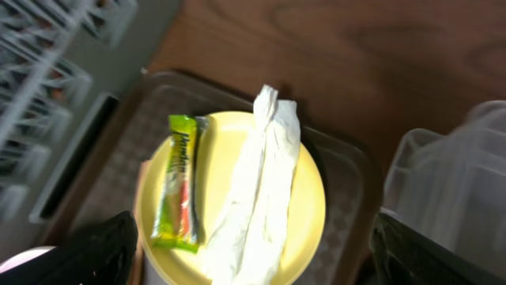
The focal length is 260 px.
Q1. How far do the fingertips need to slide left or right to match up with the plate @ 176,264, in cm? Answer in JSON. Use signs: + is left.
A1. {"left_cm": 7}

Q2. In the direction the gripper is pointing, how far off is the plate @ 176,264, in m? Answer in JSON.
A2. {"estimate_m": 0.11}

